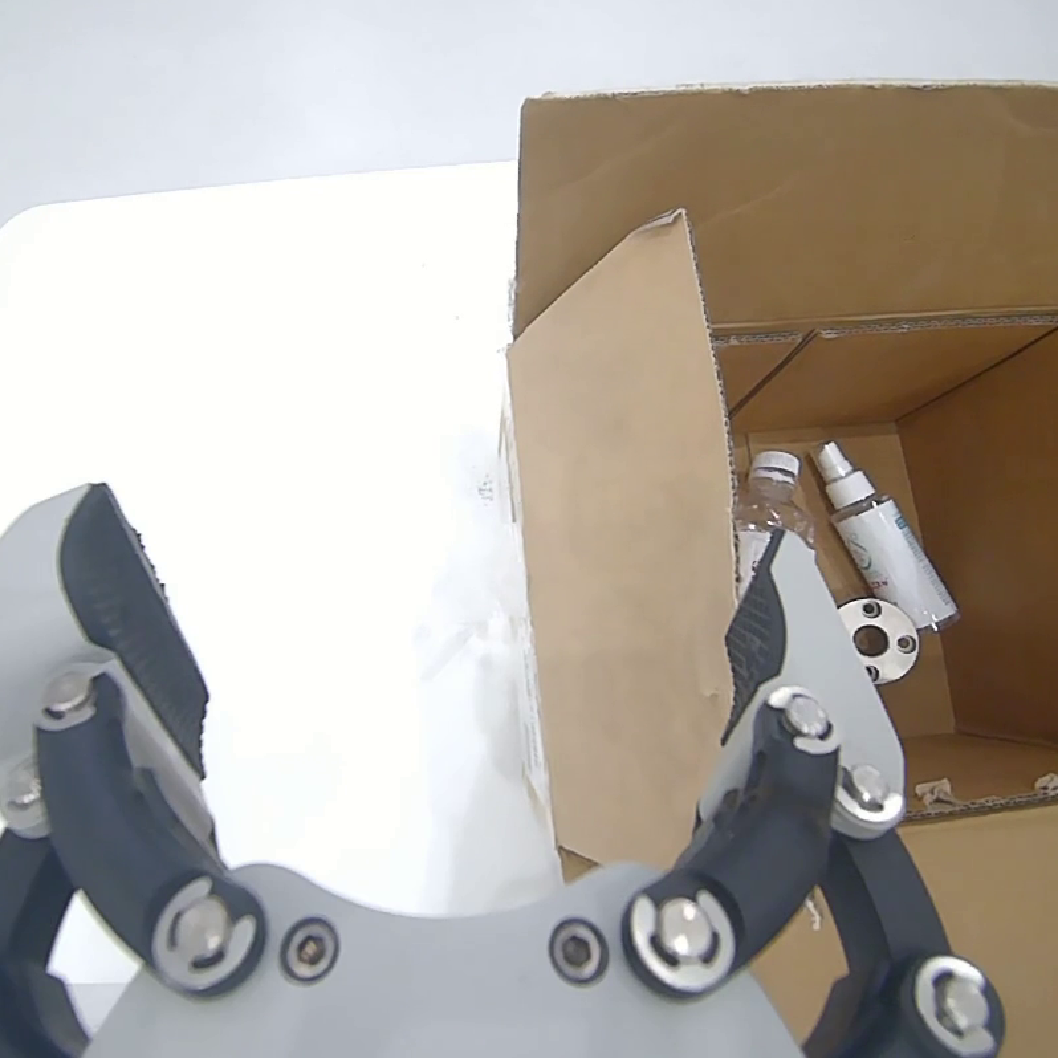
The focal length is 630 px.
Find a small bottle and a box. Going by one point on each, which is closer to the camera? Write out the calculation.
Small bottle: pixel (890, 558), depth ≈ 40.9 cm
Box: pixel (873, 267), depth ≈ 28.2 cm
Compare the depths: 28.2 < 40.9
Closer to the camera: box
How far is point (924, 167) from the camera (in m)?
0.237
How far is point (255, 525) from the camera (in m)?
0.463
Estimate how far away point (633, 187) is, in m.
0.241
